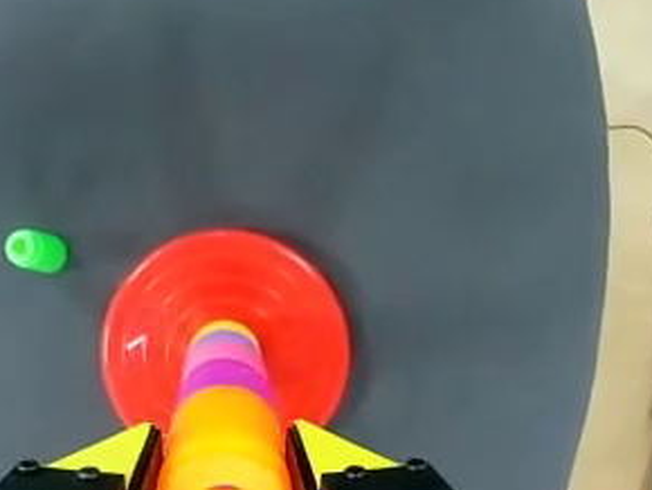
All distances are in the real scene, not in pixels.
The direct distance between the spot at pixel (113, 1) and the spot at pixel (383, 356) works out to 36 centimetres.
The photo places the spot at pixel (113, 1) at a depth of 34 centimetres.
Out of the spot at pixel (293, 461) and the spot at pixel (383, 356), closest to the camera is the spot at pixel (293, 461).
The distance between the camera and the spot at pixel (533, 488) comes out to 35 centimetres.
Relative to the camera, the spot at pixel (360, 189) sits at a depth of 35 centimetres.
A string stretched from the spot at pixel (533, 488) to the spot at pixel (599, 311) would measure 16 centimetres.
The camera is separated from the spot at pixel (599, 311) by 37 centimetres.
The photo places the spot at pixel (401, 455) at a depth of 33 centimetres.
